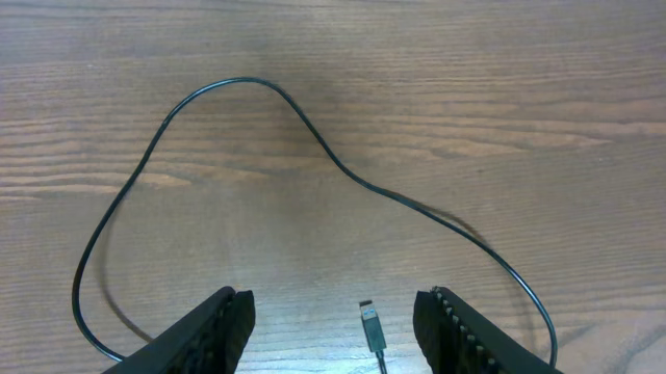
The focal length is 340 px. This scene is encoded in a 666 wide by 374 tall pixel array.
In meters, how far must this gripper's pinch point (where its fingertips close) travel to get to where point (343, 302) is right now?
0.228

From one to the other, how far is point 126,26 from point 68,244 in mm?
232

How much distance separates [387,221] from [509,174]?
142mm

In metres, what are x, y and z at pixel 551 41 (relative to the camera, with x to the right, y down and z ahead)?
(0.256, -0.174, 0.397)

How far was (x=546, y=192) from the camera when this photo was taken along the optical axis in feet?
1.158

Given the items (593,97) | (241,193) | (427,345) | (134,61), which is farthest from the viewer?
(593,97)

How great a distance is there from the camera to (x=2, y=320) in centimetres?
28.5

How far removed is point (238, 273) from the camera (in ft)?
1.016

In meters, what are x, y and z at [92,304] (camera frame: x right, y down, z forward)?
(-0.214, 0.103, 0.293)

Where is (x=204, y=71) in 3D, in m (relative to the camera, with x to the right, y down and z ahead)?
(-0.138, -0.122, 0.353)

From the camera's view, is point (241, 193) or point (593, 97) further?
point (593, 97)

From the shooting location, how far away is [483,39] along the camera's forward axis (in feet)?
1.280

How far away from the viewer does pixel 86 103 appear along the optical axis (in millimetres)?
334

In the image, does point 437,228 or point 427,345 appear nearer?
point 427,345

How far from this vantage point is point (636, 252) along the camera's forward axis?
0.346 meters

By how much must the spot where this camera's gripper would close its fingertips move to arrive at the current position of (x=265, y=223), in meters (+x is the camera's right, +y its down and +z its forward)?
(-0.066, 0.001, 0.227)

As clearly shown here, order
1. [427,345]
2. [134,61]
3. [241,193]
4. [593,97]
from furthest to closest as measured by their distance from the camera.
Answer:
[593,97] → [134,61] → [241,193] → [427,345]

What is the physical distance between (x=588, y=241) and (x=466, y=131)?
0.550 ft

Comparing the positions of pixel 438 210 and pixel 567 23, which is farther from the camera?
pixel 567 23

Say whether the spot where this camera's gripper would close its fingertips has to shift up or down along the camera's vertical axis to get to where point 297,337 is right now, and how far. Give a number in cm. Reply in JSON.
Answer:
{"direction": "down", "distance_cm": 10.0}

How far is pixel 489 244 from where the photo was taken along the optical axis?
0.335 metres

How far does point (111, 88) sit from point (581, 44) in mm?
530

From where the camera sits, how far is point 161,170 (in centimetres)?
32.5

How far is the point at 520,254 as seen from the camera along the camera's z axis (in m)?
0.336

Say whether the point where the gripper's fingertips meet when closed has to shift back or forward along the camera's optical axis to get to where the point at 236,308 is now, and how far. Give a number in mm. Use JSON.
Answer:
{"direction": "back", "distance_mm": 17}

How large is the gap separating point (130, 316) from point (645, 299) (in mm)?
492

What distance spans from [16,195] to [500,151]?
475 mm
